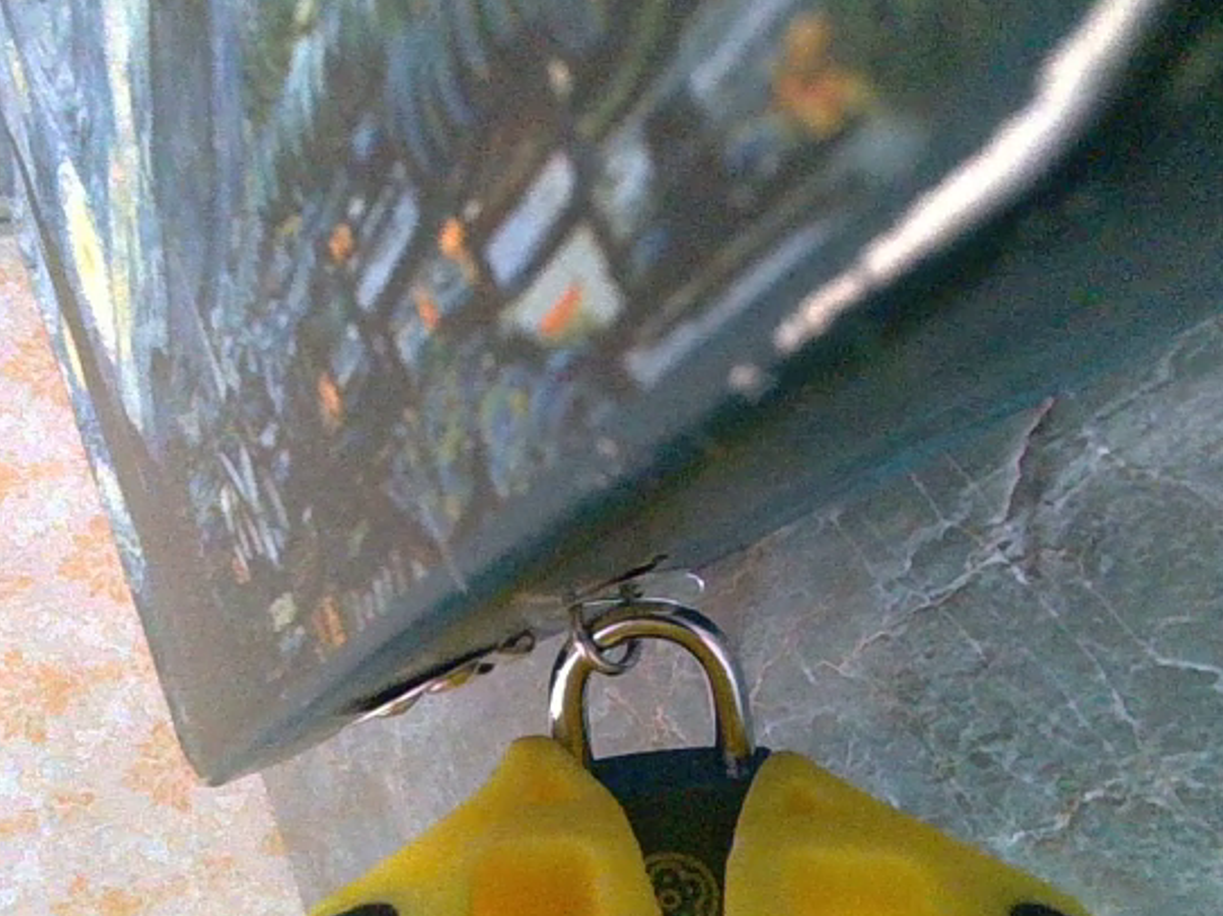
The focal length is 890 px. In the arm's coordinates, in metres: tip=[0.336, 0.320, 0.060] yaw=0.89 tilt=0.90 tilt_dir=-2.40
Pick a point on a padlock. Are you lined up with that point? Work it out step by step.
Padlock: pixel (673, 853)
Where the gripper would land if lowered vertically: (934, 676)
Error right in the image ~ 0.013 m (measured parallel to the ground, though from here the point appears left of the landing spot)
Error up in the image ~ 0.012 m (measured parallel to the ground, though from here the point appears below the landing spot)
Image right, in the arm's axes = (cos(yaw), sin(yaw)) = (cos(0.89), sin(0.89)) = (0.629, 0.777)
Image up, in the arm's axes = (-sin(yaw), cos(yaw)) = (-0.777, 0.629)
Move = error right * image right + error up * image up = 0.013 * (0.629, 0.777) + 0.012 * (-0.777, 0.629) = (-0.001, 0.018) m
New position = tip + move = (0.336, 0.320) + (-0.001, 0.018) = (0.335, 0.338) m
Length of the move = sqrt((-0.001)**2 + 0.018**2) = 0.018 m
Lined up (within 0.02 m)? 0.018 < 0.02, so yes
